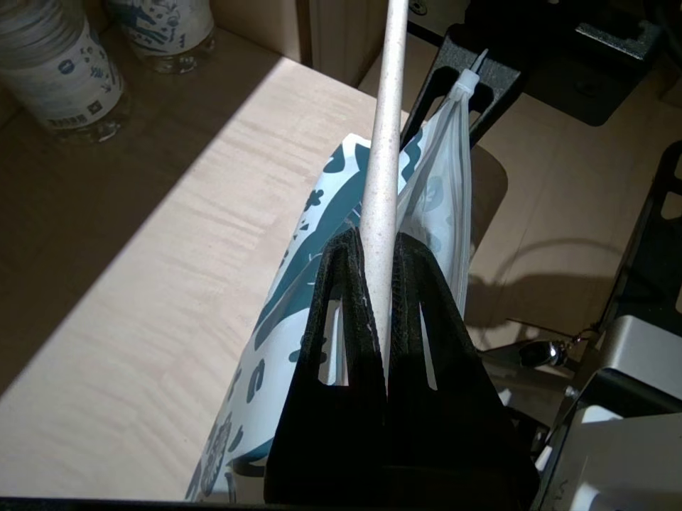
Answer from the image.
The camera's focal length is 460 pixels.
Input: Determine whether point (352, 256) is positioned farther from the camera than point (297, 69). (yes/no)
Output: no
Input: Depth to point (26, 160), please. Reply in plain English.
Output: Judging by eye, point (26, 160) is 340 millimeters from the camera.
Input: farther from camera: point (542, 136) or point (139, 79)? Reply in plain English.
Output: Between point (542, 136) and point (139, 79), the greater distance from the camera belongs to point (542, 136).
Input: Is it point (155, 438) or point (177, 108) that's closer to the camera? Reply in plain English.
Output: Out of point (155, 438) and point (177, 108), closest to the camera is point (155, 438).
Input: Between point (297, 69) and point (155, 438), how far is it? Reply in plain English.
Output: The Euclidean distance from point (155, 438) to point (297, 69) measures 291 millimeters.
